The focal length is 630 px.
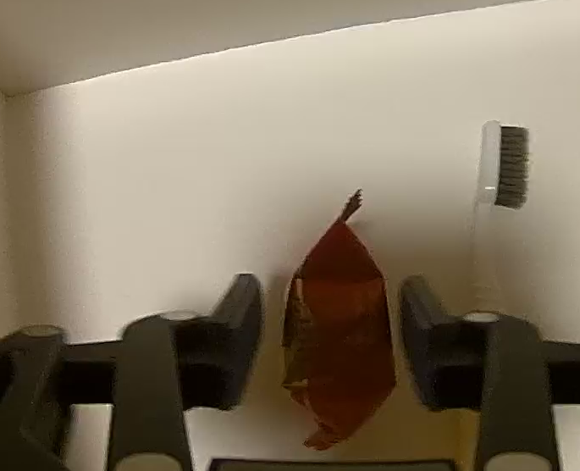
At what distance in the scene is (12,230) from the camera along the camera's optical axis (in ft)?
0.666

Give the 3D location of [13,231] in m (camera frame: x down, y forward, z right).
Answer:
(0.001, 0.203, -0.095)

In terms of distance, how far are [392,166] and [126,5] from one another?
10.3 centimetres

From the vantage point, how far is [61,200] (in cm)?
21.1

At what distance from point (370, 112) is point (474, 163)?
41 millimetres

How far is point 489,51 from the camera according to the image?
0.224 metres

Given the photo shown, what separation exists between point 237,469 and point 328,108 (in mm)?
170

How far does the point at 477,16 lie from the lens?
0.227m

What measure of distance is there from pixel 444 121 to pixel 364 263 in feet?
0.278

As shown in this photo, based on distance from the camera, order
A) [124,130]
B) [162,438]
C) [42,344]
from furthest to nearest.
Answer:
[124,130], [42,344], [162,438]

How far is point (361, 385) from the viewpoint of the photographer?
150 millimetres

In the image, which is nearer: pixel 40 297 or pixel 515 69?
pixel 40 297

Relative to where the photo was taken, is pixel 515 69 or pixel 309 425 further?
pixel 515 69

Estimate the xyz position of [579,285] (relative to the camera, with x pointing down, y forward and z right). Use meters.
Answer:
(0.020, 0.204, 0.100)

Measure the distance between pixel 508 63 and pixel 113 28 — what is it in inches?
5.68

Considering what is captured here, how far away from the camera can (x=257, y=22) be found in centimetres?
20.8

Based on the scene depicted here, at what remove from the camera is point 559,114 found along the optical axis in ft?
0.716

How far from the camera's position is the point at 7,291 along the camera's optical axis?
19.2 centimetres

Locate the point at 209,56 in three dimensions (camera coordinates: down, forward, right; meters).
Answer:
(-0.064, 0.222, -0.030)

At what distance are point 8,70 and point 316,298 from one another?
0.135m

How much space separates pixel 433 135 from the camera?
0.711ft

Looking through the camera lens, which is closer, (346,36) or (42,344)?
(42,344)

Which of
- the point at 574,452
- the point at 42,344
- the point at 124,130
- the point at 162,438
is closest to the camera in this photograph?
the point at 162,438
